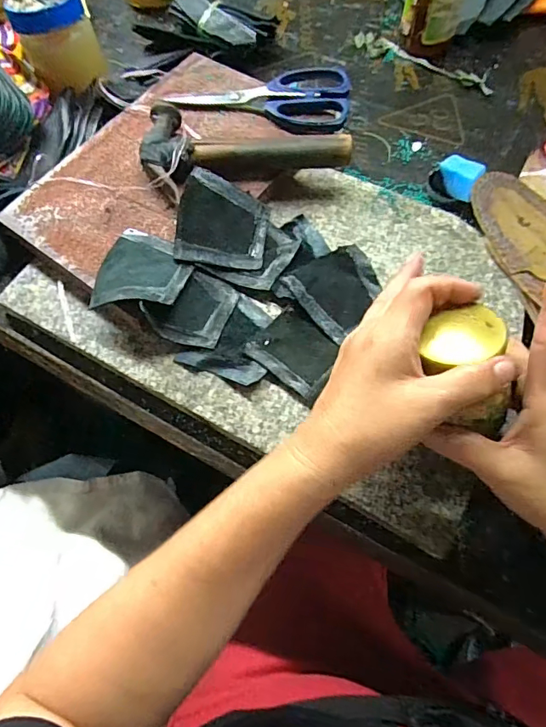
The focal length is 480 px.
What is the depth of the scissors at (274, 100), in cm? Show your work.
Edges: (163, 100), (349, 100)
Physical span across the line of sight ≈ 18.0 cm
Apparent span = 349 - 163 = 186 px
Depth = focal length * physical span / apparent span = 480 * 18.0 / 186 = 46.5 cm
